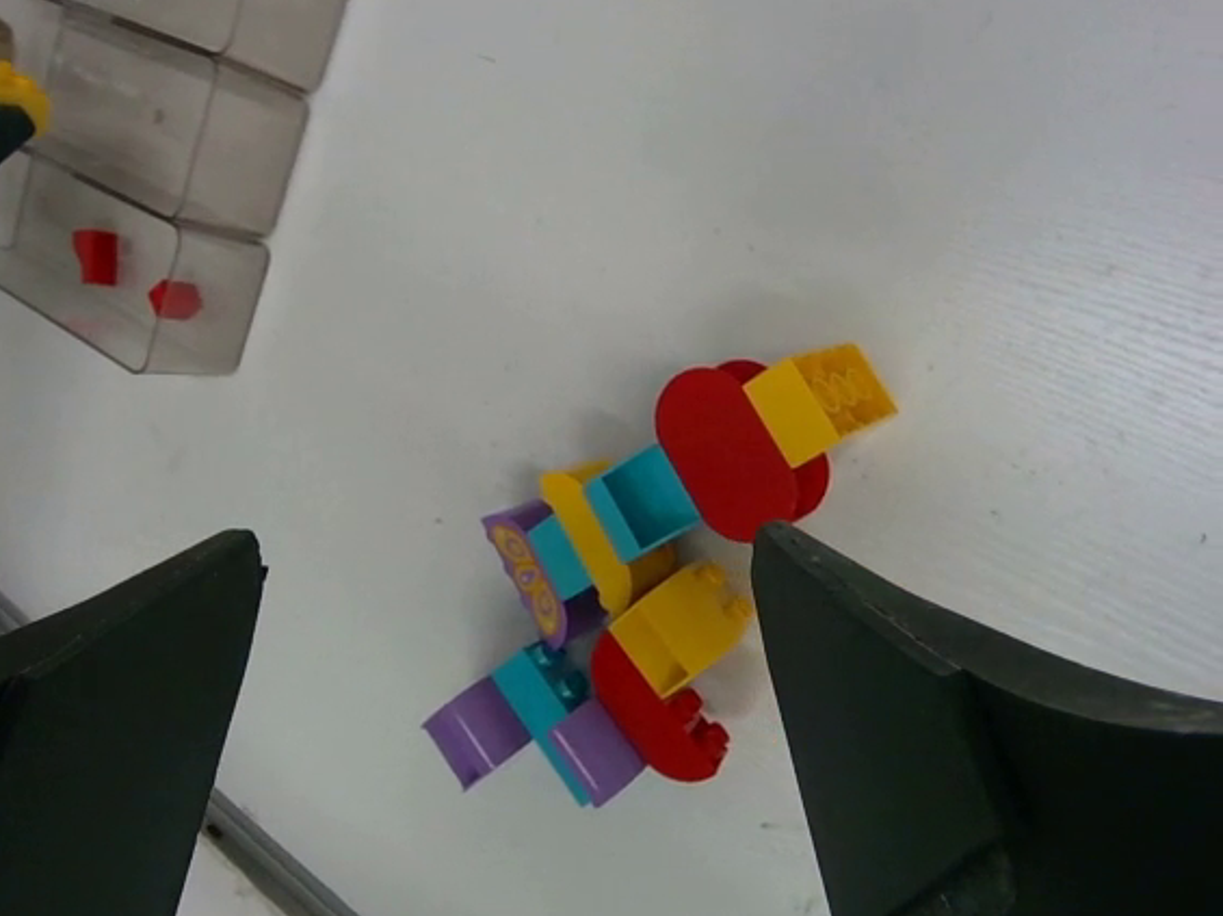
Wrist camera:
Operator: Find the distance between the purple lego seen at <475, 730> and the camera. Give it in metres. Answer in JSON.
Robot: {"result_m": 0.337}
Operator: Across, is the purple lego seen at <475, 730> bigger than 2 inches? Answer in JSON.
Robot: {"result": false}
